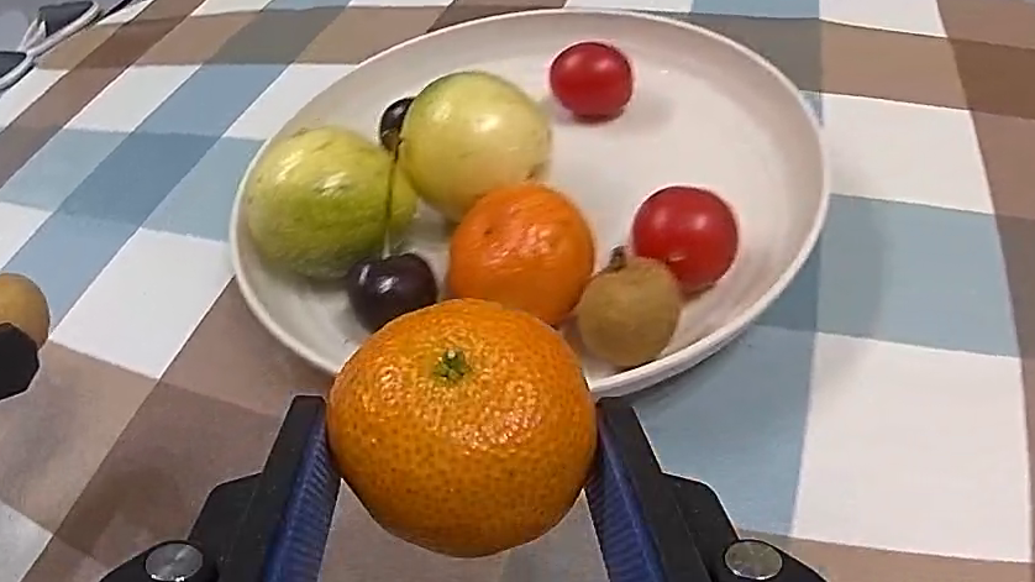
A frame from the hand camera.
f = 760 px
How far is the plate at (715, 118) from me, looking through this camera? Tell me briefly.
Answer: Roughly 26.7 cm.
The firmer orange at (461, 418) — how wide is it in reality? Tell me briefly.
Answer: Around 3.8 cm, I'd say.
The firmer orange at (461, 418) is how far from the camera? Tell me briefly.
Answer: The camera is 10.2 cm from the firmer orange at (461, 418).
